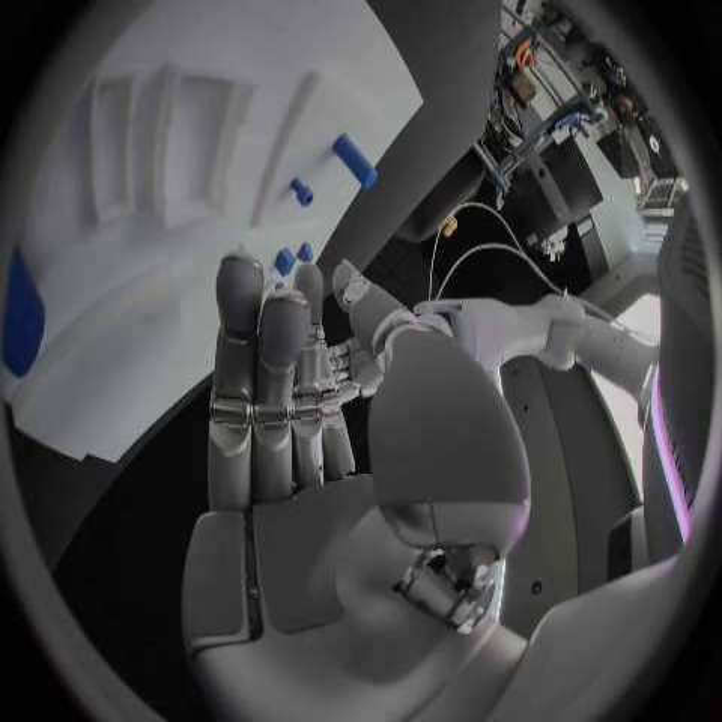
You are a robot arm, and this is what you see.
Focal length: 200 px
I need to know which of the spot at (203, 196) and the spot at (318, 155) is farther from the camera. the spot at (318, 155)
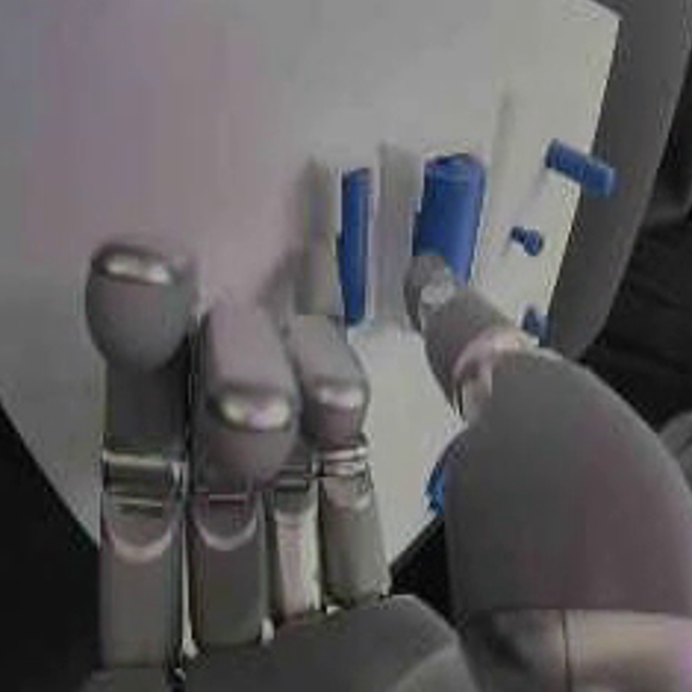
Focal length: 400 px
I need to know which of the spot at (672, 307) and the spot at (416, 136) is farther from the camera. the spot at (672, 307)
